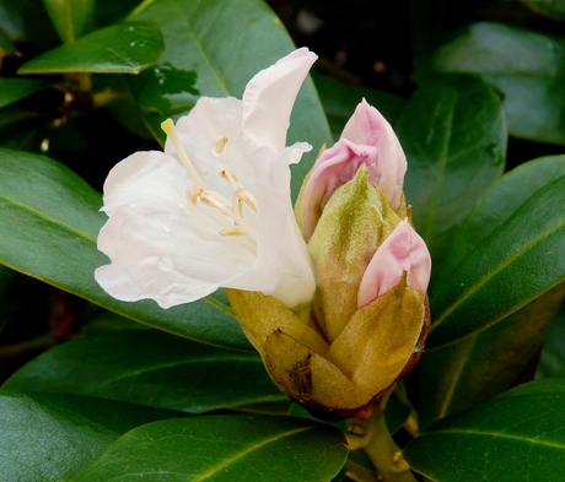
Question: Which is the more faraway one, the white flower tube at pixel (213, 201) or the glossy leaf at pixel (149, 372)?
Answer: The glossy leaf.

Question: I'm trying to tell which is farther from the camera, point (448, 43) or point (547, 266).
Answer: Point (448, 43).

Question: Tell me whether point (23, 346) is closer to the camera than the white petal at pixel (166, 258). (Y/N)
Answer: N.

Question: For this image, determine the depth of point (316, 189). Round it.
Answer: Approximately 0.21 meters.

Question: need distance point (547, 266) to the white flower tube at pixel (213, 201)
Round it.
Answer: Approximately 0.07 meters.

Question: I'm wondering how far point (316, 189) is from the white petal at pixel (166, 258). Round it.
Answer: Approximately 0.03 meters.

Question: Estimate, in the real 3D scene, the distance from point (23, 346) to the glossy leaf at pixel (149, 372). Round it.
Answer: Approximately 0.08 meters.

